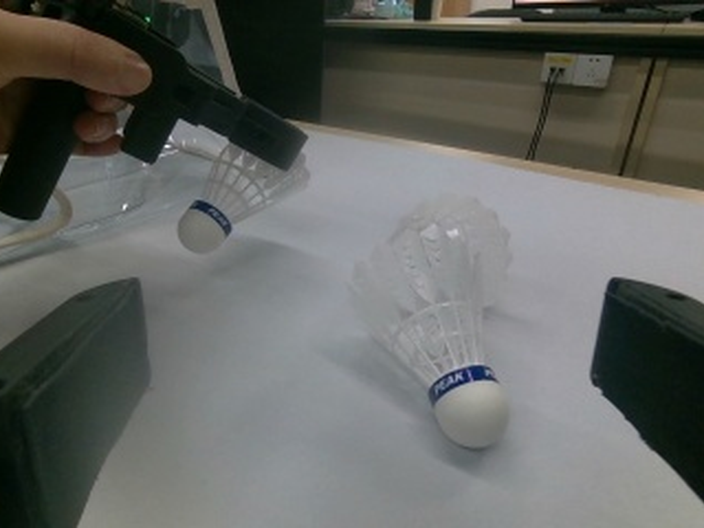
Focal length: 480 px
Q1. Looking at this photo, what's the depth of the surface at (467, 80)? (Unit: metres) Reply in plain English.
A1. Its depth is about 1.57 meters.

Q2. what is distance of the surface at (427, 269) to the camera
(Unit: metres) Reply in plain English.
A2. Close to 0.19 meters.

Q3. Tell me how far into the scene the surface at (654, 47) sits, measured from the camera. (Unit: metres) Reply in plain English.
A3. Approximately 1.27 meters.

